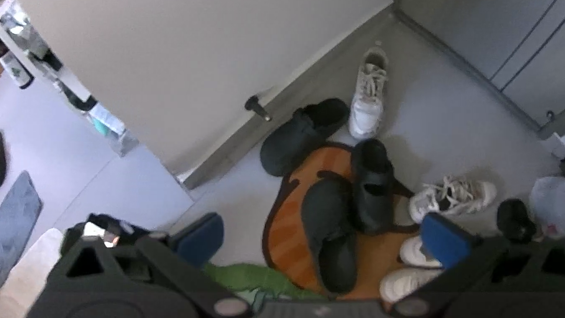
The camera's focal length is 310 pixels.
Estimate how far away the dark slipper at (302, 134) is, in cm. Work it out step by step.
Real size ≈ 10.2 cm
Opposite edges: (289, 120), (316, 148)
Apparent size = √((316 - 289)² + (148 - 120)²) = 39 px
Depth = focal length × real size / apparent size = 310 × 10.2 / 39 = 81.1 cm
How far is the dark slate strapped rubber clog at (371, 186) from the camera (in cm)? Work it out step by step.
Real size ≈ 10.1 cm
Opposite edges: (353, 187), (393, 186)
Apparent size = √((393 - 353)² + (187 - 186)²) = 40 px
Depth = focal length × real size / apparent size = 310 × 10.1 / 40 = 78.3 cm
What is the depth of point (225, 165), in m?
0.821
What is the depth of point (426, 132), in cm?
92.1
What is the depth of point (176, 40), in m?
0.431
